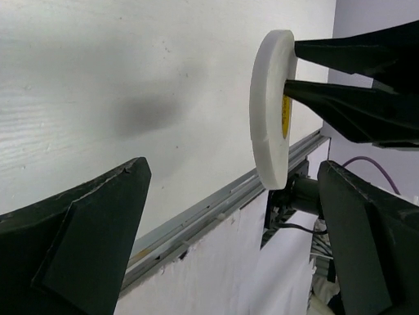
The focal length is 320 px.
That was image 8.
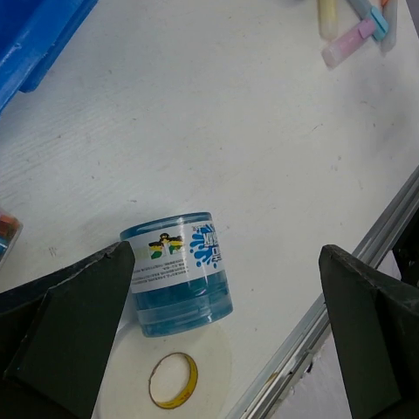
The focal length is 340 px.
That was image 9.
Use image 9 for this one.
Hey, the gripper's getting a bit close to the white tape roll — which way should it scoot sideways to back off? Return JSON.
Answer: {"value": "right"}
